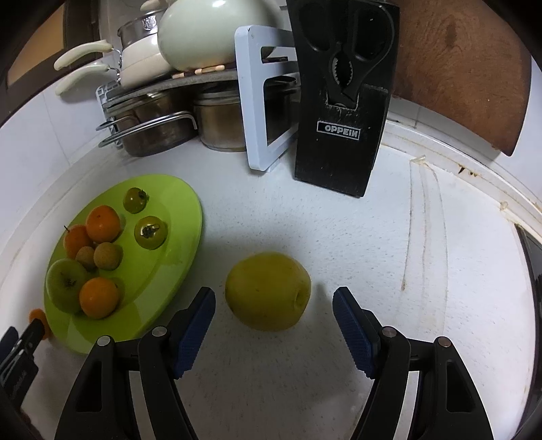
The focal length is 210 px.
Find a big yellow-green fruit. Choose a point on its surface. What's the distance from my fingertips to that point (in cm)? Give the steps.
Where the fingertips would meet: at (275, 290), depth ≈ 12.9 cm
Big yellow-green fruit: at (268, 287), depth ≈ 10.4 cm
Forward = object depth − fingertip depth = 10.4 − 12.9 = -2.5 cm
Right of the fingertips ≈ -0.4 cm
Down from the fingertips ≈ -0.9 cm
Straight-line distance = √(forward² + right² + down²) = √((-2.5)² + (-0.4)² + (-0.9)²) = 2.7 cm
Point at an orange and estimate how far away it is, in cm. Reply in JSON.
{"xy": [104, 304], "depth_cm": 11.4}
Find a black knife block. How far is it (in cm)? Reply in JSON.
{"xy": [339, 96], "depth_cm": 15.1}
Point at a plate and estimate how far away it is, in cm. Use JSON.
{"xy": [147, 277], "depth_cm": 15.0}
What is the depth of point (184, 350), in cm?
6.7
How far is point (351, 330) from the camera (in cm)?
8.3
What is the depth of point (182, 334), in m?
0.07
